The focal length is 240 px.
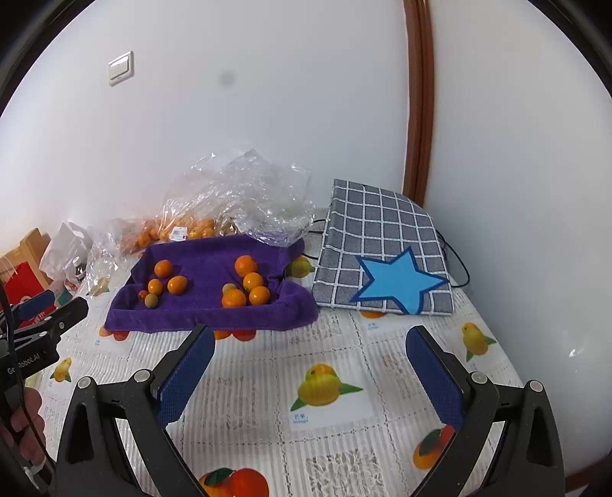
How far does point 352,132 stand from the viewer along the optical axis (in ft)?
1.812

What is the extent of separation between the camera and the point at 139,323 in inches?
12.31

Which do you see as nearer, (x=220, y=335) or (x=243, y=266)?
(x=220, y=335)

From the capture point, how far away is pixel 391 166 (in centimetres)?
62.2

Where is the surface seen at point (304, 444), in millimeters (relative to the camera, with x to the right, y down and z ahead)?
(-7, 203, 201)

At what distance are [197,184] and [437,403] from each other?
24.31 inches

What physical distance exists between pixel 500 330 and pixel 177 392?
547mm

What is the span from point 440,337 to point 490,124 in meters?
0.422

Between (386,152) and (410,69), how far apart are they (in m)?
0.267

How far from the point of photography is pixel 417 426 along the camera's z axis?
0.672ft

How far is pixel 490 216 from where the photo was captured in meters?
0.377

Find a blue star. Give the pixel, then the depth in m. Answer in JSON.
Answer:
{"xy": [400, 280], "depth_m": 0.373}

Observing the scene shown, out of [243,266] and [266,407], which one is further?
[243,266]

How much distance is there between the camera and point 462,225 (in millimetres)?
478

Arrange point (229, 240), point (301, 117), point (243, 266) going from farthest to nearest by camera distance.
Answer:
point (301, 117) > point (229, 240) > point (243, 266)

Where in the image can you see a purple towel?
(207,321)

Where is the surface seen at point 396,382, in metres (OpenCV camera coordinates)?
(0.109, 0.155, 0.257)

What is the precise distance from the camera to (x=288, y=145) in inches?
21.85

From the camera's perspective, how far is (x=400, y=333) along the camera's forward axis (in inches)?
12.53
